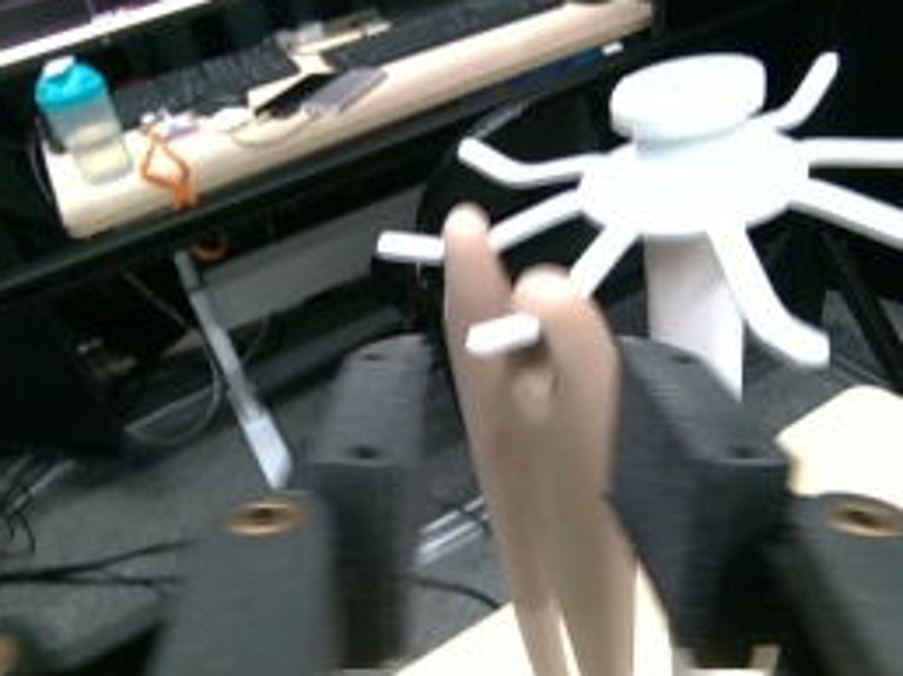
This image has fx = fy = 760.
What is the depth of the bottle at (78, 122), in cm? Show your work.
Actual size ≈ 7.8 cm
Endpoints: (59, 132), (109, 107)
Size in the image = sqrt((109 - 59)^2 + (132 - 107)^2) = 56 px
Distance from the camera = focal length * actual size / size in the image = 760 * 7.8 / 56 = 105.9 cm
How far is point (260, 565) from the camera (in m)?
0.069
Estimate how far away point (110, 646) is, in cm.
7.0
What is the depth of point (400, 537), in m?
0.084
